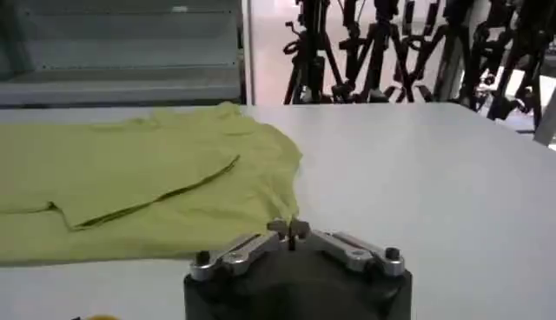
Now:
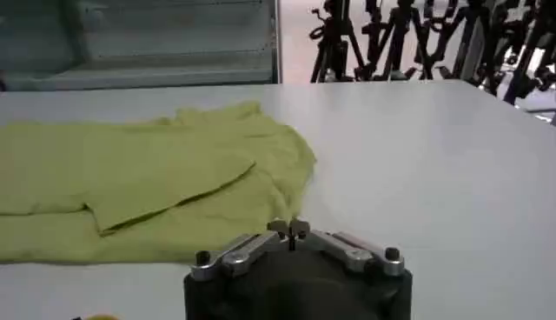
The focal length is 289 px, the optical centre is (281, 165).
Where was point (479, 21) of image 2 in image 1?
[459, 40]
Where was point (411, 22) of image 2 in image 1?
[390, 38]
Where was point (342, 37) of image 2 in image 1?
[318, 52]
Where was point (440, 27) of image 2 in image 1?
[418, 45]
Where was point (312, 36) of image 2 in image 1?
[285, 51]
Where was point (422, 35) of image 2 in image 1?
[402, 52]
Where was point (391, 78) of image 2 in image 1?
[370, 97]
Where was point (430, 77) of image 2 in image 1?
[410, 97]
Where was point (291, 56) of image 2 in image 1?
[264, 72]
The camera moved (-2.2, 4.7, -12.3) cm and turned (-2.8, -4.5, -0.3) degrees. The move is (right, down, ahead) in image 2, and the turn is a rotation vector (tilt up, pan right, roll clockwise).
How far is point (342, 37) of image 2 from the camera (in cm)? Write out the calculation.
Match in image 1: (318, 52)
Lens distortion: small
Corrected for the turn = (318, 52) rotated by (2.8, 4.5, 0.3) degrees = (343, 34)
Disparity in y = 34 - 37 = -3 px, too small to triangulate
Depth: about 102.7 cm
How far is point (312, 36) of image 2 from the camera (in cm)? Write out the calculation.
Match in image 1: (285, 51)
Lens distortion: small
Corrected for the turn = (285, 51) rotated by (2.8, 4.5, 0.3) degrees = (309, 34)
Disparity in x = 309 - 312 = -3 px, too small to triangulate
Depth: about 128.1 cm
